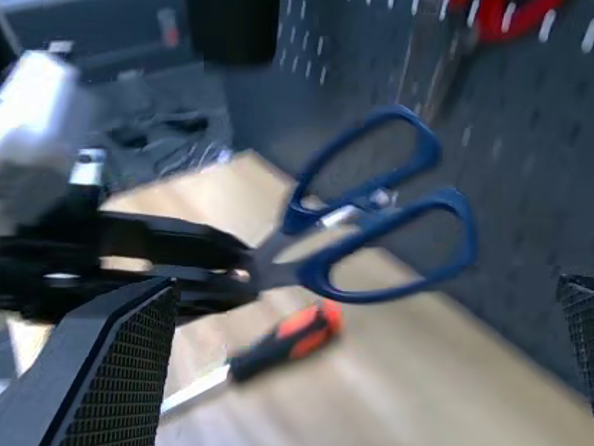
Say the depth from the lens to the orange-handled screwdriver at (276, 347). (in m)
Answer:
Looks like 0.382 meters.
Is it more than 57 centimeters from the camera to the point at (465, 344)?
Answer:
no
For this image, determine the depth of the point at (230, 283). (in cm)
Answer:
It's 27.4 centimeters away.
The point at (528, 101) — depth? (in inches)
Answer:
The camera is 11.0 inches from the point at (528, 101).
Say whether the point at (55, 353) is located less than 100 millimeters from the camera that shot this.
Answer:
yes
